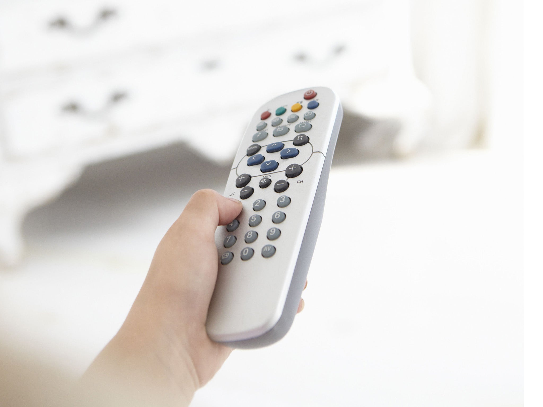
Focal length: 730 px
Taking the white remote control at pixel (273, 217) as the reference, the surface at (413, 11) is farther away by 27.9 in.
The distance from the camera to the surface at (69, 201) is 47.1 in.
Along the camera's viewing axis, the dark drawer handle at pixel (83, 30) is 36.6 in out.
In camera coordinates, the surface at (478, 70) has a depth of 49.3 in.
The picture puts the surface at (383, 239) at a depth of 35.8 in.
